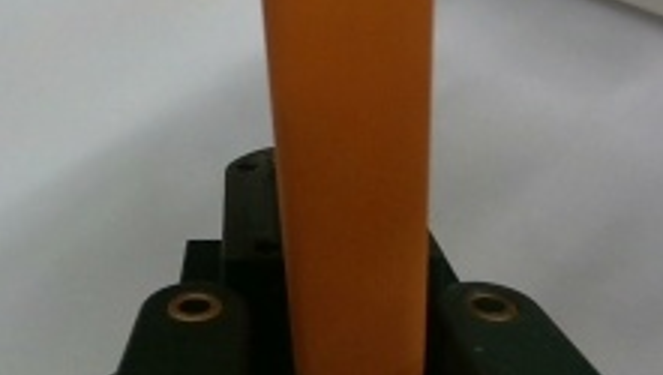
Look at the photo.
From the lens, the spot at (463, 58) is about 26.7 centimeters away.
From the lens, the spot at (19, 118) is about 23.7 centimeters away.
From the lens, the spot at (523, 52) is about 27.1 centimeters away.
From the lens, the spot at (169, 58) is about 26.3 centimeters away.
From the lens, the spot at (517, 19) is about 28.6 centimeters away.
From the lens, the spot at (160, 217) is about 20.8 centimeters away.
